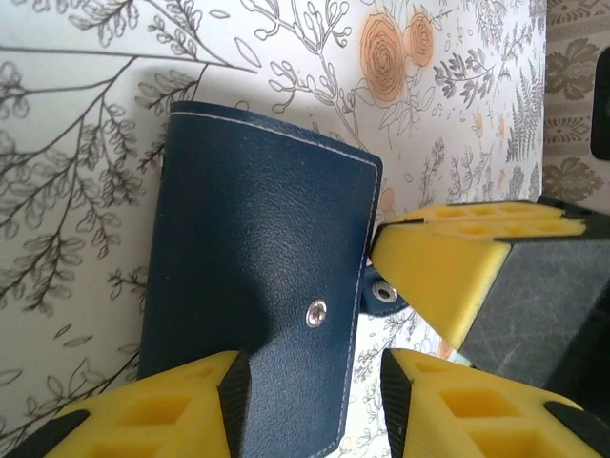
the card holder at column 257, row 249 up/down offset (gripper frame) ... Up: 25 mm.
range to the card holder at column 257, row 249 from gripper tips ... 33 mm.
